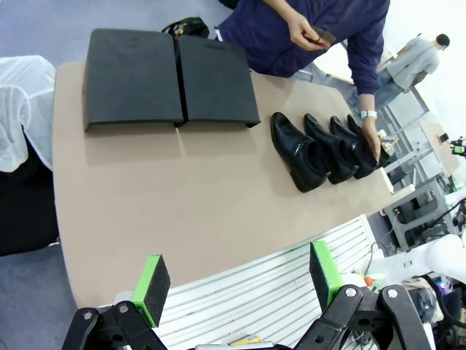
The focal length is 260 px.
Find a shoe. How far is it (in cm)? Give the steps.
Pixel: (300, 151)
Edge pixels: (283, 157), (314, 140)
Apparent size = sqrt((314 - 283)**2 + (157 - 140)**2) = 35 px
Physical size ~ 10.4 cm
Depth = focal length * physical size / apparent size = 260 * 10.4 / 35 = 77.3 cm
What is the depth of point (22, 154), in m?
0.775
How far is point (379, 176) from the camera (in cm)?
105.5
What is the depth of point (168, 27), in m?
1.822
